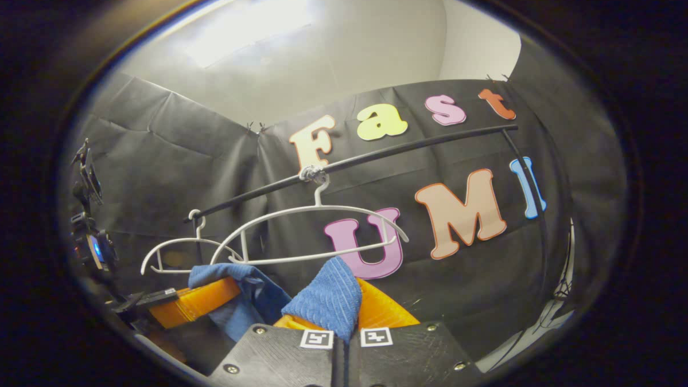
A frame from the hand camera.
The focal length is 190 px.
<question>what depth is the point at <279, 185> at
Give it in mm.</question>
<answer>Roughly 357 mm.</answer>
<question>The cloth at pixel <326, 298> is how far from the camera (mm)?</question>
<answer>Roughly 95 mm.</answer>
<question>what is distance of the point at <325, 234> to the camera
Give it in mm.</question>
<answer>Roughly 730 mm.</answer>
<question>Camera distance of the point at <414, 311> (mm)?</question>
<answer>Roughly 504 mm.</answer>
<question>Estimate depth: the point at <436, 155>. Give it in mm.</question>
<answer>Roughly 672 mm.</answer>
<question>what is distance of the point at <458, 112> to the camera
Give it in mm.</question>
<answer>Roughly 718 mm.</answer>
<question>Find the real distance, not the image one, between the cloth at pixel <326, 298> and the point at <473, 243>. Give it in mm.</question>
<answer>Roughly 659 mm.</answer>
